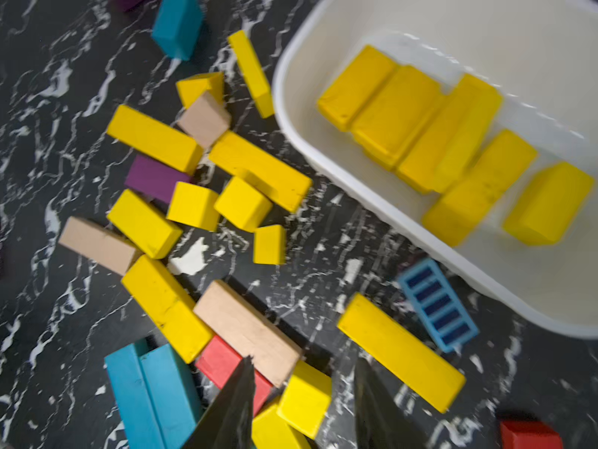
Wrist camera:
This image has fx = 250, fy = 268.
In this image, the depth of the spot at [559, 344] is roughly 18.0 cm.
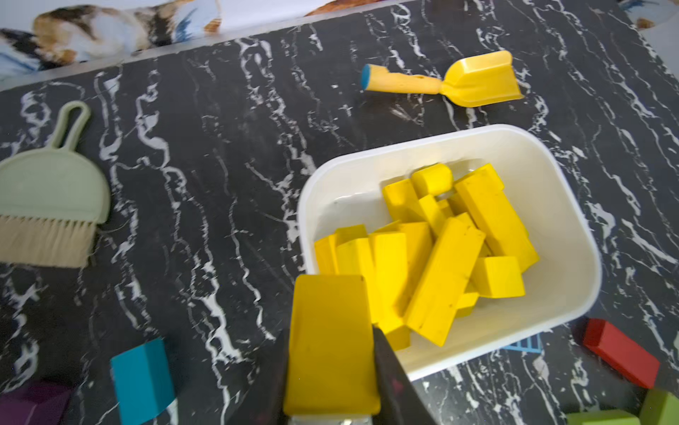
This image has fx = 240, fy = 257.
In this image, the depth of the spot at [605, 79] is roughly 33.9 cm.
